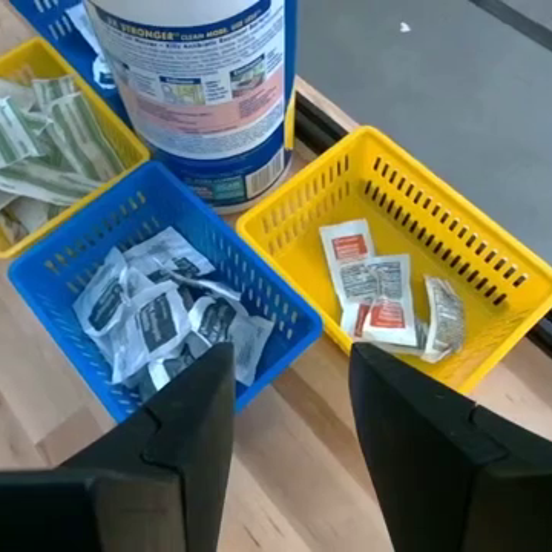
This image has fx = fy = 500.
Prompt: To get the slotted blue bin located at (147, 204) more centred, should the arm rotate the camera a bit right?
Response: no

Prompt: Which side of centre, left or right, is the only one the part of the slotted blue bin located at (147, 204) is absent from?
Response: right

